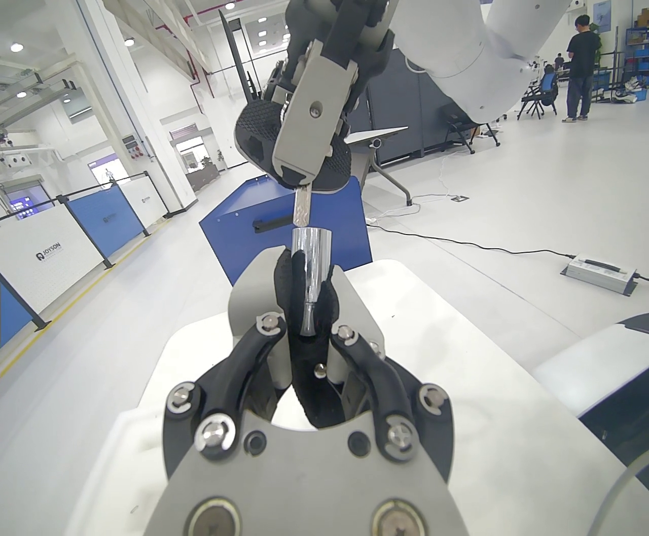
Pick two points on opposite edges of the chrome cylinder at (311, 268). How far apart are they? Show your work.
Physical size ≈ 5.0 cm
Endpoints: (311, 227), (311, 335)
Size in pixels = 335 − 227 = 108 px
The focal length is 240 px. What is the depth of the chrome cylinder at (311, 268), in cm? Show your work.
Distance = focal length × physical size ÷ size in pixels = 240 × 5.0 ÷ 108 = 11.1 cm
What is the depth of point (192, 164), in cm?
662.0
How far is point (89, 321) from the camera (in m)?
2.245
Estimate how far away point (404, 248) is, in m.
1.848
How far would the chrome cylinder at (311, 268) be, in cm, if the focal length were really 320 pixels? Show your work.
Distance = focal length × physical size ÷ size in pixels = 320 × 5.0 ÷ 108 = 14.8 cm
